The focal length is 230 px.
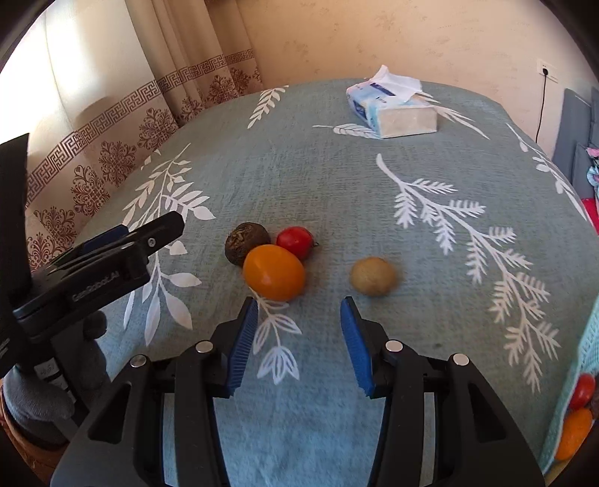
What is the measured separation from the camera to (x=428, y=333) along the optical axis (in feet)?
0.393

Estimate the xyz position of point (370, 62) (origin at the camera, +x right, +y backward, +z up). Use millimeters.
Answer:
(326, -737, 807)

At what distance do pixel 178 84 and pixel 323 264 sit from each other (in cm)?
66.1

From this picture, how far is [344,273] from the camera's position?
0.163 meters

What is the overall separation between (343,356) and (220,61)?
863 millimetres

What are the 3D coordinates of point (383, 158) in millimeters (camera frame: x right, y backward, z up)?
(98, -232, 98)

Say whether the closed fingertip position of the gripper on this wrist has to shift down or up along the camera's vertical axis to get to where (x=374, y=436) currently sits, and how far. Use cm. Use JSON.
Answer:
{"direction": "down", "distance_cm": 7.0}

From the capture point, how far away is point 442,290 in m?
0.135

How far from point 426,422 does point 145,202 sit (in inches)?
16.21

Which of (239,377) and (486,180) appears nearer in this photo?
(239,377)

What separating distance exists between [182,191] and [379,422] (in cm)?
33.8

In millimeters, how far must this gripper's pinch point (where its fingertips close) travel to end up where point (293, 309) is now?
27

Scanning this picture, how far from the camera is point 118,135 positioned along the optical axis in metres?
0.410

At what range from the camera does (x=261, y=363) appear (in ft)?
0.444

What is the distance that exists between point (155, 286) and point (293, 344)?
0.152 meters

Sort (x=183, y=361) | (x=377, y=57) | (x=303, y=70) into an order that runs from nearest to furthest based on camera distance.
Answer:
(x=183, y=361) < (x=377, y=57) < (x=303, y=70)

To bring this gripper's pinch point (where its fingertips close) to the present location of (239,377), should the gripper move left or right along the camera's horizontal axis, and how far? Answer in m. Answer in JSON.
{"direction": "left", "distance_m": 0.023}

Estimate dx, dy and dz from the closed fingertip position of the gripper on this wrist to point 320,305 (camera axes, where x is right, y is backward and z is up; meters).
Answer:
(0.015, -0.024, -0.004)

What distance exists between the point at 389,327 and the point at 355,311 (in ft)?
0.152

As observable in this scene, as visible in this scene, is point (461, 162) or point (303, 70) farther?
point (303, 70)

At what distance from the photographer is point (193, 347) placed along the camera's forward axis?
0.075m

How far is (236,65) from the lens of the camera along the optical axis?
796 millimetres

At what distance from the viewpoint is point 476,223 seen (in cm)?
15.7

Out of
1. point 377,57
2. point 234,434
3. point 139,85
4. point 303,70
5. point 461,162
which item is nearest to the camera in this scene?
point 234,434

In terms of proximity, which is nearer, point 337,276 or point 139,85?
point 337,276

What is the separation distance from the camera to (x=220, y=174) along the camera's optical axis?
0.290 metres

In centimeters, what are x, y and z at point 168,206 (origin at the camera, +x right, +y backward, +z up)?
(-17.7, -28.1, 5.5)
